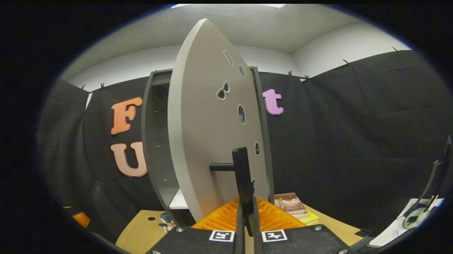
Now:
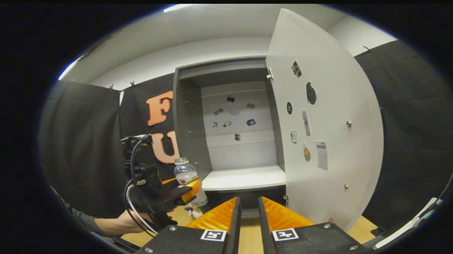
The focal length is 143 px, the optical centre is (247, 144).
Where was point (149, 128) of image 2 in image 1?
[112, 137]
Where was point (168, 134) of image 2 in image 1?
[132, 145]
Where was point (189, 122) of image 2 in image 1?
[156, 134]
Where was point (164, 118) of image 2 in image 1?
[129, 127]
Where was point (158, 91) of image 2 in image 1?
[126, 96]
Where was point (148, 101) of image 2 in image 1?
[113, 106]
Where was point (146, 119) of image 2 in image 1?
[109, 127]
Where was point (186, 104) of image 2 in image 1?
[156, 114]
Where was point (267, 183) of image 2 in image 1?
hidden
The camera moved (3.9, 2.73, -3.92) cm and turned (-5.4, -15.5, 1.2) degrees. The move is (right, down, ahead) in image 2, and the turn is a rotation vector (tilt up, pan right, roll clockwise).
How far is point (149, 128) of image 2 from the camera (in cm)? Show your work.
Match in image 1: (112, 137)
Lens distortion: too large to triangulate
Depth by eye ≈ 98.9 cm
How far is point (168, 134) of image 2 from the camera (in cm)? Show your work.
Match in image 1: (132, 145)
Lens distortion: too large to triangulate
Depth by eye ≈ 101.1 cm
